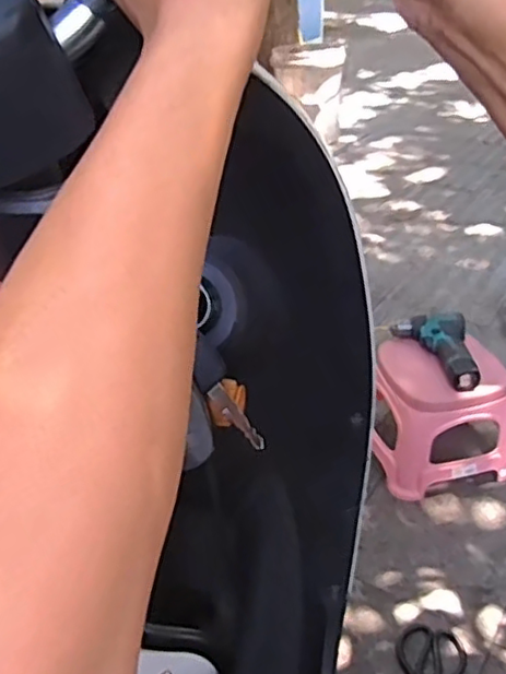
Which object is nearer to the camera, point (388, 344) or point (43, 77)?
point (43, 77)

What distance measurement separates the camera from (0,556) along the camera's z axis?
6.31 inches

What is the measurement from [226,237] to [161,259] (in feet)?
0.724

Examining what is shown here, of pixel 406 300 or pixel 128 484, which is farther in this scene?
pixel 406 300

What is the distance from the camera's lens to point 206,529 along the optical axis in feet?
1.276

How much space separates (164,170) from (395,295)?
1686 mm

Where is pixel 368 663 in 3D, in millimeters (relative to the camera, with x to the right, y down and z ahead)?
(174, 493, 994)

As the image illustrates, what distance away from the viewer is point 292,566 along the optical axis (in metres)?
0.383

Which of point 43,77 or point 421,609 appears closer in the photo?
point 43,77

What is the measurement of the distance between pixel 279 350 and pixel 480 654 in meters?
0.747

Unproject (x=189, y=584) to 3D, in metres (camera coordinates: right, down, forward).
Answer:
(-0.035, 0.139, 0.376)

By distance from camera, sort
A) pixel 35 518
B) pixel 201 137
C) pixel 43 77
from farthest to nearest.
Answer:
1. pixel 43 77
2. pixel 201 137
3. pixel 35 518

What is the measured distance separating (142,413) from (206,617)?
21.1 cm

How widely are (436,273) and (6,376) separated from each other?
190.8 cm

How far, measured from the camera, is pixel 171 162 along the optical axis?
0.227m

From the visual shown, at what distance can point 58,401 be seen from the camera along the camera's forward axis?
185 millimetres

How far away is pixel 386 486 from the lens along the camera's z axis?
1272mm

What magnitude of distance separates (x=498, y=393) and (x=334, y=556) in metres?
0.652

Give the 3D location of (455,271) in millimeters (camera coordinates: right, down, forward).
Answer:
(596, -187, 2017)

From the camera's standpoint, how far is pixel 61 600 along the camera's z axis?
16.2 cm

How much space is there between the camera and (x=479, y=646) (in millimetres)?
1008

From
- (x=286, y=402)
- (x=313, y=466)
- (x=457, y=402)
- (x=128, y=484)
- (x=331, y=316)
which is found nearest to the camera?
(x=128, y=484)

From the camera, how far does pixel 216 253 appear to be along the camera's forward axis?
43.7 centimetres
